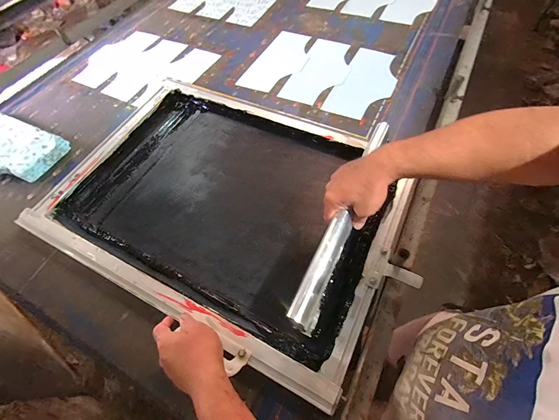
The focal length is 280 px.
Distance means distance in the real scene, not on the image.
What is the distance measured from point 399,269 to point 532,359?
25.5 cm

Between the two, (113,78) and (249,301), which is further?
(113,78)

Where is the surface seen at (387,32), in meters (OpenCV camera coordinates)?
(0.365, -0.599, 0.930)

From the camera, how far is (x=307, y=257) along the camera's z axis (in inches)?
21.78

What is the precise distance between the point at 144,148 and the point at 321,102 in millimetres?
504

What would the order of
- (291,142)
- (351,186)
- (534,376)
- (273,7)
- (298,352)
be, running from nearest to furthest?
1. (534,376)
2. (351,186)
3. (298,352)
4. (291,142)
5. (273,7)

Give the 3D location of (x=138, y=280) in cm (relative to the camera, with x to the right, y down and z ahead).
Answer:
(-26.8, 13.5, 54.1)

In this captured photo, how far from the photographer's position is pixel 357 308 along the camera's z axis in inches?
19.04

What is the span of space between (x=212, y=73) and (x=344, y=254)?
724mm

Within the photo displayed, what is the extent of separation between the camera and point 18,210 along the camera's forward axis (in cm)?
69.3

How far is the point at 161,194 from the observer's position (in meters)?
0.687

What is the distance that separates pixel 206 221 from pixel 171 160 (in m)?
0.225

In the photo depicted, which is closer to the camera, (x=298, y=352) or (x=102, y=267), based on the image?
(x=298, y=352)

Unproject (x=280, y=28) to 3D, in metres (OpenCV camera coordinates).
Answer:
(0.003, -0.668, 1.021)

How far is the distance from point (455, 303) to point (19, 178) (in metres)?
1.110

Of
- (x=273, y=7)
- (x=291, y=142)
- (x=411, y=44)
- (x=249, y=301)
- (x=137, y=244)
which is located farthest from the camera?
(x=273, y=7)

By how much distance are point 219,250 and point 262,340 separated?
195mm

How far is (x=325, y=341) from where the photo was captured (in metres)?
0.468

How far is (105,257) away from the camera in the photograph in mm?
574

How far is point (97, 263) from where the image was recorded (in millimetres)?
568

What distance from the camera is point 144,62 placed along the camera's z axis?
3.194 ft

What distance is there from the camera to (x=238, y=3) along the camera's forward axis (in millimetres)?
1136

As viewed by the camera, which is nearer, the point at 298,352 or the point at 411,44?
the point at 298,352
